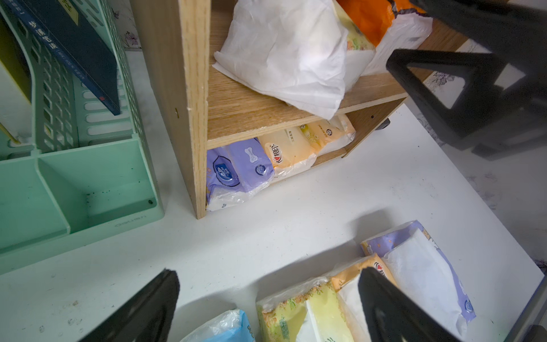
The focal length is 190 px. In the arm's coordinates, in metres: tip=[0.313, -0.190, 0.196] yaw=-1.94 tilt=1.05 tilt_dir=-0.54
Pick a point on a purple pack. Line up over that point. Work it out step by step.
Purple pack: at (380, 245)
Where the gripper would land: (228, 288)
Error right in the picture ~ 0.216 m
Error up in the picture ~ 0.054 m
Picture right, in the arm's axes = (cos(yaw), sin(yaw)) = (cos(-1.94), sin(-1.94)) = (-0.361, -0.933)
Picture up, in the arm's axes = (-sin(yaw), cos(yaw)) = (0.933, -0.361)
Move = error right * picture right + error up * picture up = 0.216 * (-0.361, -0.933) + 0.054 * (0.933, -0.361) = (-0.028, -0.221) m
Target = tip + move = (0.313, -0.190) + (-0.028, -0.221) = (0.285, -0.411) m
Length of the move = sqrt((-0.028)**2 + (-0.221)**2) = 0.223 m
Lined up already (within 0.02 m)? 0.223 >= 0.02, so no
